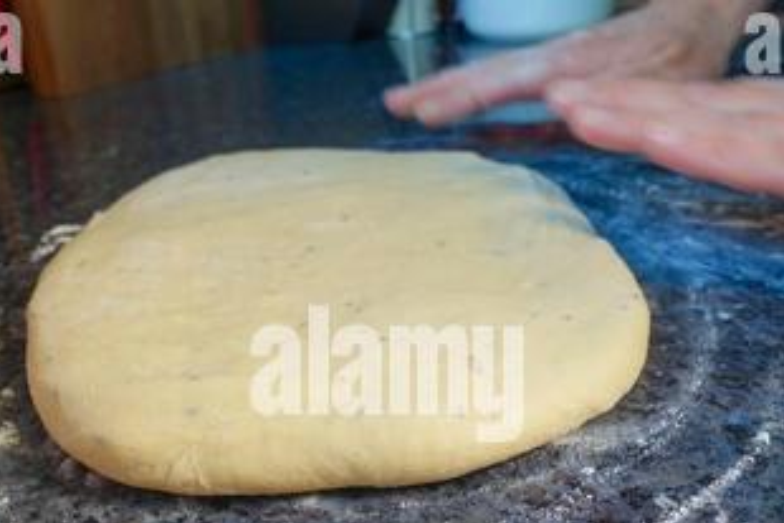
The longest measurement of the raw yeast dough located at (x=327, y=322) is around 0.240 metres.
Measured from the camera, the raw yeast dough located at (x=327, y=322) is 0.538 metres away.
